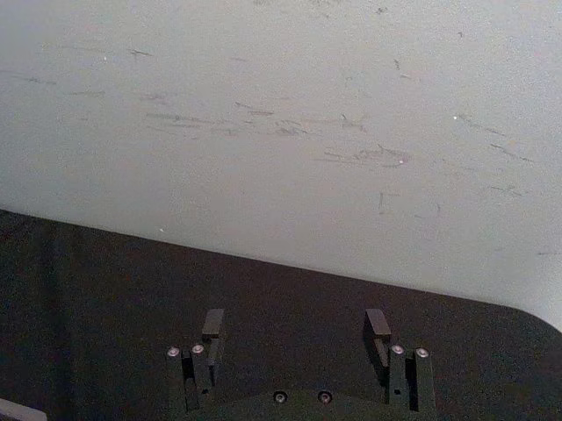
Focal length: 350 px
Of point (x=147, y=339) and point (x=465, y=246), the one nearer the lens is point (x=147, y=339).
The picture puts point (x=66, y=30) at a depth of 13.3in.
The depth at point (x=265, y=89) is 13.3in.
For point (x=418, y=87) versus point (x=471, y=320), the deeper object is point (x=471, y=320).
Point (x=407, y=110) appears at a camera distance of 12.8in.
